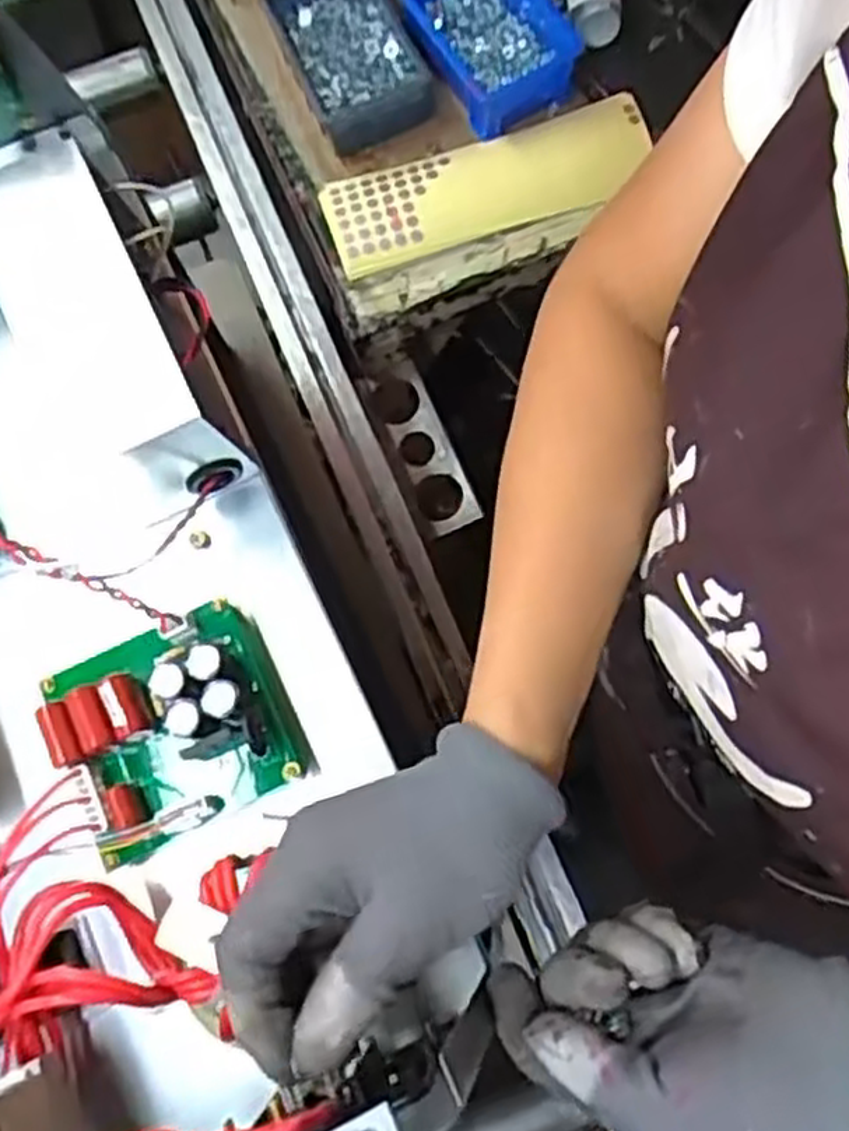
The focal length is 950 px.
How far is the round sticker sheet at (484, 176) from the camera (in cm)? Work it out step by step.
Endpoints: (331, 236), (650, 138)
Actual span ≈ 26.7 cm
Span in pixels = √((650 - 331)² + (236 - 138)²) = 334 px
Depth = focal length · actual span / span in pixels = 950 · 26.7 / 334 = 75.9 cm
